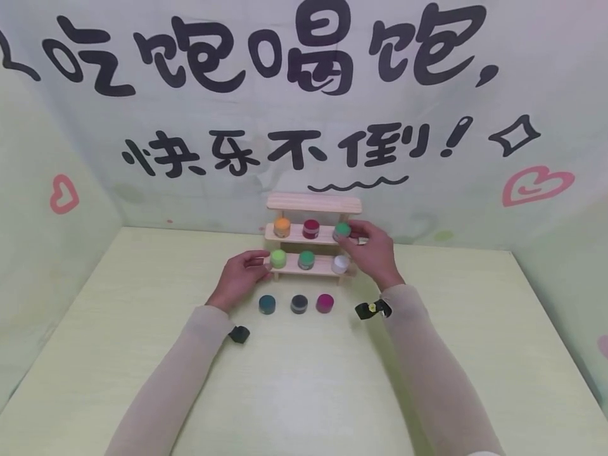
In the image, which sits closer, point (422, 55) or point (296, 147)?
point (422, 55)

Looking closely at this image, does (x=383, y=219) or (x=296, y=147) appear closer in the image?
(x=296, y=147)

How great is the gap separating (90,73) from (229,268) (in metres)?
0.410

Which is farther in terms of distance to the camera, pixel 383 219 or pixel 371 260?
pixel 383 219

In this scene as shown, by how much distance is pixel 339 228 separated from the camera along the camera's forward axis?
1.938 feet

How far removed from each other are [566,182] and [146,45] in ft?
2.437

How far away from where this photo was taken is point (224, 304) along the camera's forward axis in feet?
1.708

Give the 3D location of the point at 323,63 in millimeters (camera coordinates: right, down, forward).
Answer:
(28, -256, 412)

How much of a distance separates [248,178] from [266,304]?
285 mm

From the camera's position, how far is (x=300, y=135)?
51.2cm

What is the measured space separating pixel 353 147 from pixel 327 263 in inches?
10.52

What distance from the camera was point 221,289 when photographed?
52.8 cm

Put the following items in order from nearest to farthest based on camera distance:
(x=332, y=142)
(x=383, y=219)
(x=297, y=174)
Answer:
(x=332, y=142), (x=297, y=174), (x=383, y=219)

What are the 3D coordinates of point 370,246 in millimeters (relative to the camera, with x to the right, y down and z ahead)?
(118, 37, 533)

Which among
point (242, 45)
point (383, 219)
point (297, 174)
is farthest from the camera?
point (383, 219)

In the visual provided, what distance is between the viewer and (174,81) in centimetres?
44.1

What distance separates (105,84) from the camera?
0.435 meters

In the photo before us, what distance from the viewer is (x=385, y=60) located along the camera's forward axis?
40.6 cm

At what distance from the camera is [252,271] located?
1.914 feet

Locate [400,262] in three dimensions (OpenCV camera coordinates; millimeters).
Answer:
(240, 97, 745)

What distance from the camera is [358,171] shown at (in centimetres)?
57.3

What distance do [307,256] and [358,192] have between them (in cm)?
18.5

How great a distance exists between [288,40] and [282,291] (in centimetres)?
49.2
